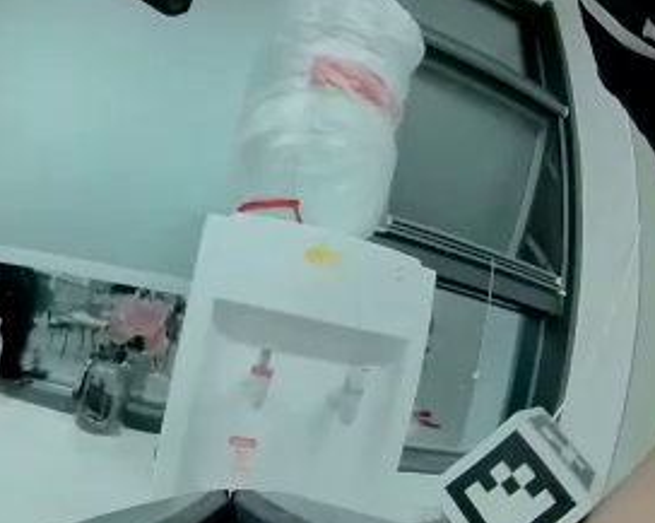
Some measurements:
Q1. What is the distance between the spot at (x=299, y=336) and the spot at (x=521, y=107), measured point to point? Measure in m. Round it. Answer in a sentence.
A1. A string stretched from the spot at (x=299, y=336) to the spot at (x=521, y=107) would measure 1.8 metres.

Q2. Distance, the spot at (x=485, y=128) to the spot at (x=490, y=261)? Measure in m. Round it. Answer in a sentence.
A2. The distance separating the spot at (x=485, y=128) and the spot at (x=490, y=261) is roughly 0.7 metres.

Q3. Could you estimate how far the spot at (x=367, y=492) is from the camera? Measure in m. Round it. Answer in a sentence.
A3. From the look of it, the spot at (x=367, y=492) is 0.5 metres from the camera.

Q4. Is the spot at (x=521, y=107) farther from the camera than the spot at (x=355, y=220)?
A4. yes

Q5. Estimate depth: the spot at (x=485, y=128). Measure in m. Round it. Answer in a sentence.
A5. The spot at (x=485, y=128) is at a depth of 1.6 metres.

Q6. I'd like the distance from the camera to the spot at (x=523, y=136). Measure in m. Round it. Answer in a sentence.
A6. The spot at (x=523, y=136) is at a depth of 1.7 metres.

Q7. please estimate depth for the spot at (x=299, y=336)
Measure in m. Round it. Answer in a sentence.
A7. The spot at (x=299, y=336) lies at roughly 0.5 metres from the camera.

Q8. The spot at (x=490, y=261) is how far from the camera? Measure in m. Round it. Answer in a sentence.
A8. The spot at (x=490, y=261) has a depth from the camera of 1.4 metres.

